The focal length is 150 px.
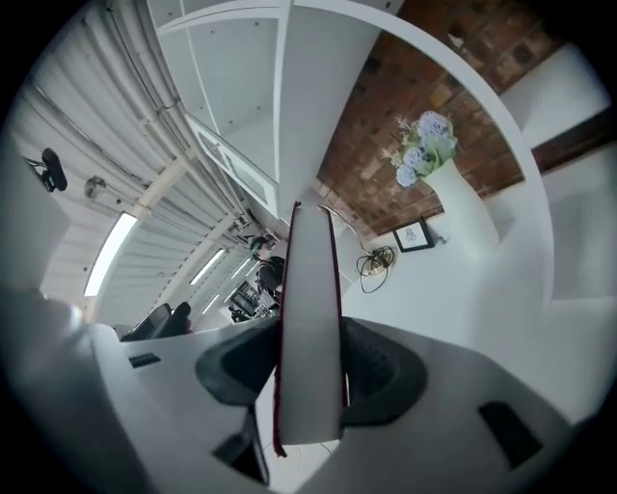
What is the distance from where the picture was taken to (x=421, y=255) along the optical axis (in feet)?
1.436

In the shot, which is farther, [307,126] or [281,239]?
[281,239]

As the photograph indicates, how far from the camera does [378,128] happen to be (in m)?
0.357

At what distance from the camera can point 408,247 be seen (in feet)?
1.674

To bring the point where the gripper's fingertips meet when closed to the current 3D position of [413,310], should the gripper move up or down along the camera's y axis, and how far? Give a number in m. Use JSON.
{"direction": "down", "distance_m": 0.115}

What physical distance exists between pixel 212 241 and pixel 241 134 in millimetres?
3500

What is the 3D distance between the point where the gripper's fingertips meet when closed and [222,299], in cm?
536.1

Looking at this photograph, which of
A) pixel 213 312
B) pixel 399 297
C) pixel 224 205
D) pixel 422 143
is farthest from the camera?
pixel 213 312

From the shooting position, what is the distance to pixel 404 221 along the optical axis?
581 mm

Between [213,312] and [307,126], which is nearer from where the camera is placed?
[307,126]

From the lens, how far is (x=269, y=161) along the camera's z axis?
430mm

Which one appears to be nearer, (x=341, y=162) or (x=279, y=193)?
(x=279, y=193)

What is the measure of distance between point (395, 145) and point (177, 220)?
306.6 centimetres

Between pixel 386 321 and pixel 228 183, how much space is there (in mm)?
2460

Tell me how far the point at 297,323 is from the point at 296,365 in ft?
0.095

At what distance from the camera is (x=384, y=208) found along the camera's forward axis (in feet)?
2.019

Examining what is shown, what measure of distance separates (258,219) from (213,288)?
2854 millimetres

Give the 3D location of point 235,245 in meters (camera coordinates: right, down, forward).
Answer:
(-2.431, -0.041, 4.397)

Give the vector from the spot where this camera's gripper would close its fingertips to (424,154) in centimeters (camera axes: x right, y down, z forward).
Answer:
(20.9, -21.7, 8.9)

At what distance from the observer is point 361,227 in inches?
33.99

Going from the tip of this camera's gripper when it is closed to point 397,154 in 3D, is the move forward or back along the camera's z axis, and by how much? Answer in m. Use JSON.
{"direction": "forward", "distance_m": 0.143}

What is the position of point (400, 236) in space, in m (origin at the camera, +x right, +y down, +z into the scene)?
(0.356, -0.040, 0.529)

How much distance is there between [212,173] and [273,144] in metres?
1.661

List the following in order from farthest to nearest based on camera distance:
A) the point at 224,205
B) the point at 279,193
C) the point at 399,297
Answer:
1. the point at 224,205
2. the point at 279,193
3. the point at 399,297

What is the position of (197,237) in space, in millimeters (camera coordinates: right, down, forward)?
(-2595, -205, 2828)

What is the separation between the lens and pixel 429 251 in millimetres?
413

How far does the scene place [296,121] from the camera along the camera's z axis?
242 millimetres
